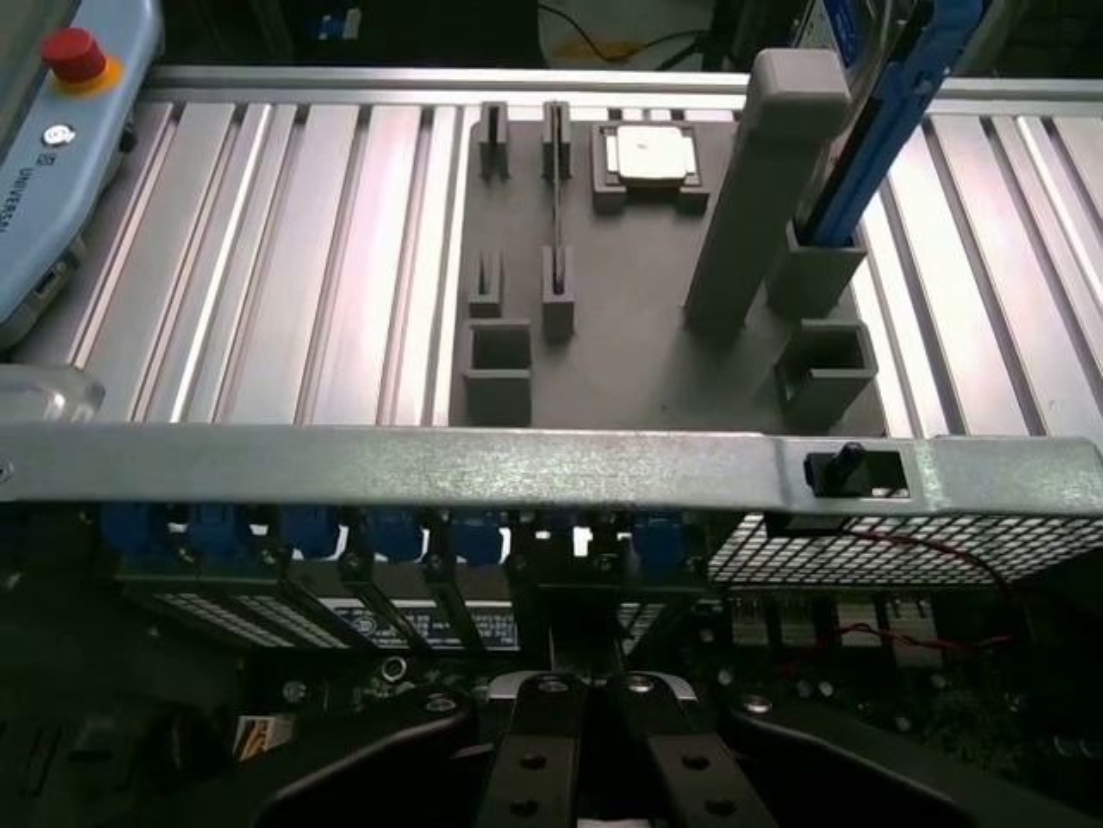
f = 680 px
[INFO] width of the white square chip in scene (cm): 4.4
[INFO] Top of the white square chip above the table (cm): 2.2
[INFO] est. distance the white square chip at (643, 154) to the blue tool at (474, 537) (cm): 29.6
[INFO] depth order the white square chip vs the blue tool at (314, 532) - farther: white square chip
